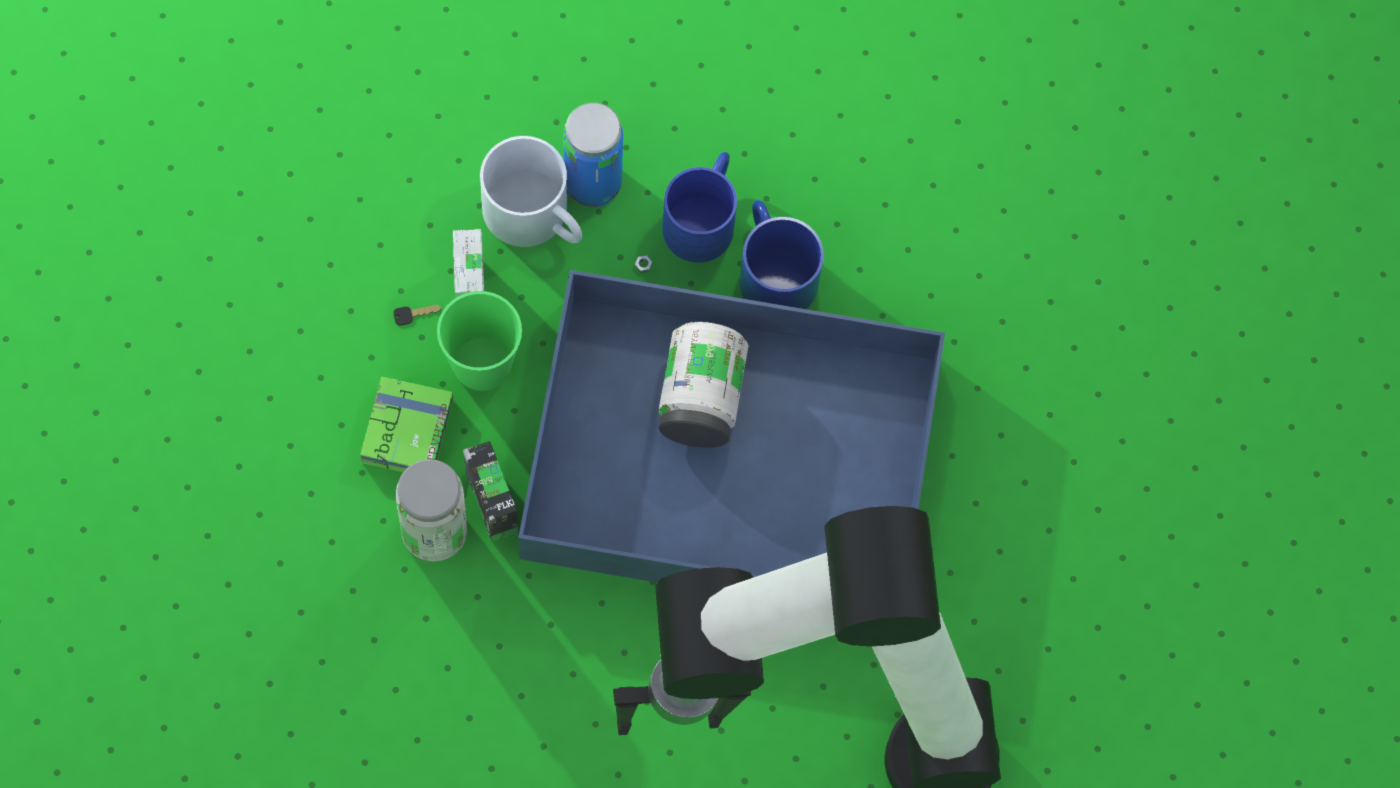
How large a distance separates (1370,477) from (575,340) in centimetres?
85.8

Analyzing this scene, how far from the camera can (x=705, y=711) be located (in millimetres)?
3094

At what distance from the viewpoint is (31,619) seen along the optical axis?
3.484m

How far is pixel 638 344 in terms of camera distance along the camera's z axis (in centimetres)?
360.6

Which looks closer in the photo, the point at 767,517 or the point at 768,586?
the point at 768,586

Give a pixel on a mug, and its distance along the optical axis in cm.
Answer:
[526,193], 366.0 cm

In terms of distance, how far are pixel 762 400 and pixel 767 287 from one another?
0.412 feet

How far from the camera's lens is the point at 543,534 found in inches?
139.01

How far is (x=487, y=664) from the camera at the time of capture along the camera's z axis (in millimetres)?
3484

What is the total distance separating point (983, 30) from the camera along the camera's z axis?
12.301ft

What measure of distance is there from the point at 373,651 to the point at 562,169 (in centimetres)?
54.9

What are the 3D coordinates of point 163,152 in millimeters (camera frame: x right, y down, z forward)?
(-583, -262, 3666)

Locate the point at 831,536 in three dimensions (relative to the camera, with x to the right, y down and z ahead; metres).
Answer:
(0.109, 0.118, 2.802)

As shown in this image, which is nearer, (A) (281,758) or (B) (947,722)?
(B) (947,722)

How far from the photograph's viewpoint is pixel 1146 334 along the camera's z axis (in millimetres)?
3634

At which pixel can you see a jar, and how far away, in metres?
(593, 154), 3.528 metres

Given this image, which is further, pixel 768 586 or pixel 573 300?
pixel 573 300

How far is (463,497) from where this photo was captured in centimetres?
341.4

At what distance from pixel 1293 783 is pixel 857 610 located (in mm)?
887
